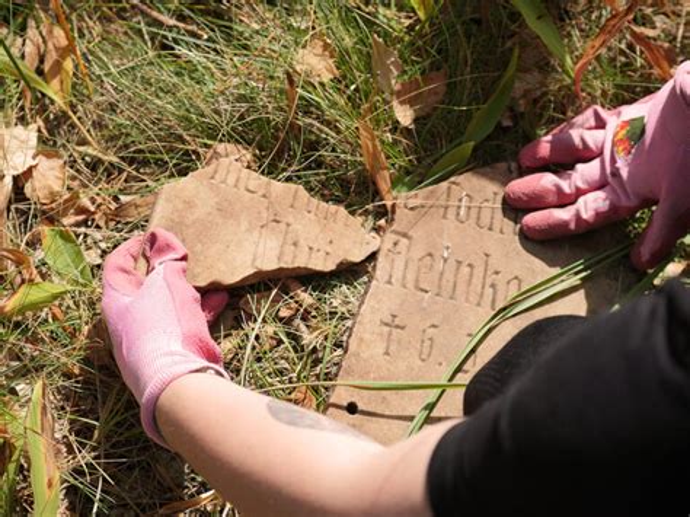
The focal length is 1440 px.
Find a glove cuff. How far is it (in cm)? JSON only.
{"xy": [160, 388], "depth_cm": 114.2}
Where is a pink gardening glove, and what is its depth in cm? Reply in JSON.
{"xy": [157, 319], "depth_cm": 118.3}
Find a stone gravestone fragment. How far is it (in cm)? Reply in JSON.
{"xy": [451, 294], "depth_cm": 125.6}
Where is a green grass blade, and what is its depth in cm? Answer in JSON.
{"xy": [518, 308], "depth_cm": 124.3}
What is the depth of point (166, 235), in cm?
123.4
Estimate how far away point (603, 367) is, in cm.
87.4
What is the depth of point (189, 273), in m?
1.242
